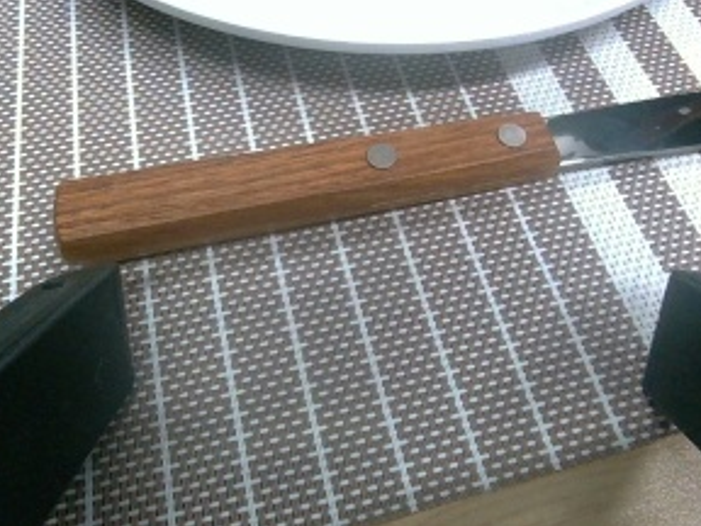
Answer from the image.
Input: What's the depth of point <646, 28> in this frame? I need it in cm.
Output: 14 cm.
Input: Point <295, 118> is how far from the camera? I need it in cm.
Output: 12 cm.
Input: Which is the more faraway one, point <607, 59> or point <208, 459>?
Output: Point <607, 59>.
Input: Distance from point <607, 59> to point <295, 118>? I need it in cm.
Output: 8 cm.
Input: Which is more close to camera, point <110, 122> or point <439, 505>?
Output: Point <439, 505>.
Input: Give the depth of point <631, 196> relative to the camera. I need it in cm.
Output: 12 cm.
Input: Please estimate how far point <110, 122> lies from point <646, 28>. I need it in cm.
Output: 14 cm.
